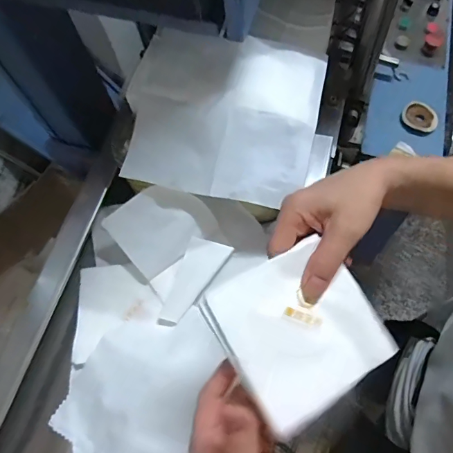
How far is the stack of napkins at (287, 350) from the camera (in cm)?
31.3
